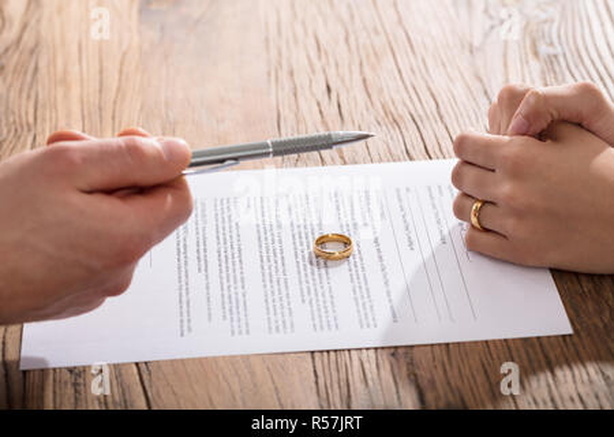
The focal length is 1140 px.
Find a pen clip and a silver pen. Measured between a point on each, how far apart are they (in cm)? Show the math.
Pen clip: at (210, 168), depth ~ 57.9 cm
Silver pen: at (269, 149), depth ~ 58.6 cm
Difference across the image ~ 3.1 cm
Depth difference = 58.6 - 57.9 = 0.7 cm
Straight-line distance = sqrt(difference across the image**2 + depth difference**2) = sqrt(3.1**2 + 0.7**2) = 3.2 cm
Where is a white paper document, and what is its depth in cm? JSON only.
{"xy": [299, 288], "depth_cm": 61.2}
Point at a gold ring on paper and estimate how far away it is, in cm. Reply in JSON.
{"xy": [333, 241], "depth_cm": 64.3}
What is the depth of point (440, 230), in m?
0.65
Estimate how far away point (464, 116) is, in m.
0.75
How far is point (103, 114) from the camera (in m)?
0.75
